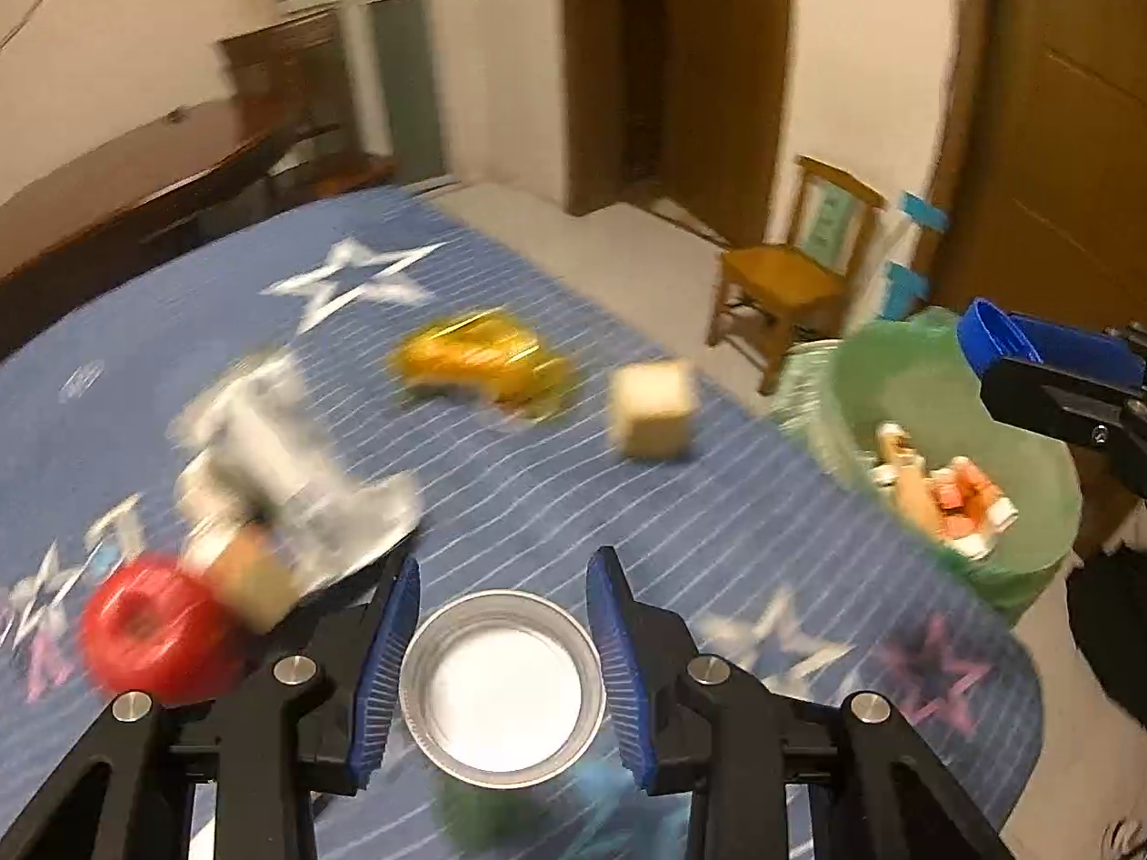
Input: Identify the one closer to the camera: the sponge block near x=651, y=398 or the silver lid near x=500, y=698.
Output: It's the silver lid.
Input: Would a ruler show the sponge block near x=651, y=398 as wider than 0.03 m?
Output: Yep
